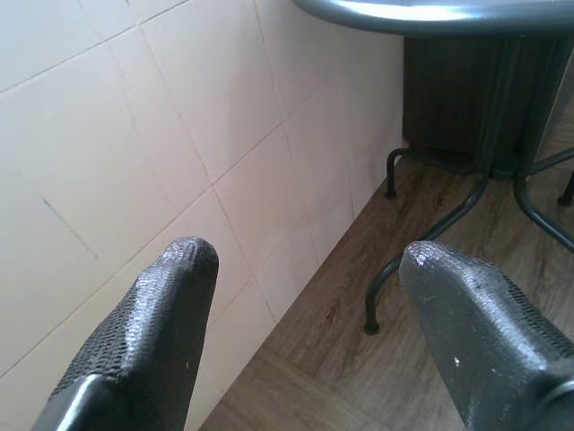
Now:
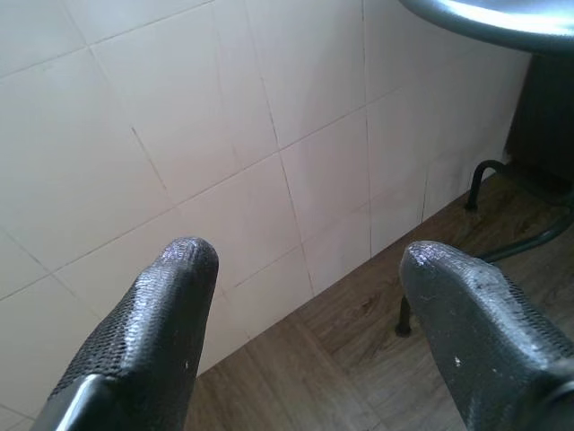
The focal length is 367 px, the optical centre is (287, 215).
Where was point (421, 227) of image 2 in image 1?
[356, 224]
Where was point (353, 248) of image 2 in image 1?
[302, 263]
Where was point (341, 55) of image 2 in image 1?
[251, 76]
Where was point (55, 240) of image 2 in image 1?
out of view
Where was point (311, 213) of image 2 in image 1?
[256, 240]
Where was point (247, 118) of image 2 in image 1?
[172, 158]
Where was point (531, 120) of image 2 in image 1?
[418, 106]
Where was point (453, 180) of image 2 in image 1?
[370, 173]
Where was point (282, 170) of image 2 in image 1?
[219, 204]
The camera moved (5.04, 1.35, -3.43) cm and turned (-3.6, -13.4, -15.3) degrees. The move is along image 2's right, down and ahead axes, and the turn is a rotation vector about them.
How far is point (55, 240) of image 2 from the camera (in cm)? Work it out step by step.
Match in image 1: out of view, so can't triangulate
Depth ~ 48.2 cm
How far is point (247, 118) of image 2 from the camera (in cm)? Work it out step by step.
Match in image 1: (172, 158)
Lens distortion: small
Without the rotation = (172, 158) rotated by (3.6, 13.4, 15.3) degrees = (281, 120)
Disparity in x = 281 - 247 = 34 px
Pixels from centre = 281 - 287 = -6 px
Depth = (focal length * move right - pixels from centre * move ahead) / disparity = (367 * 5.04 - (-6) * (-3.43)) / 34 = (1849.68 - 20.58) / 34 = 1829.1 / 34 = 53.8 cm
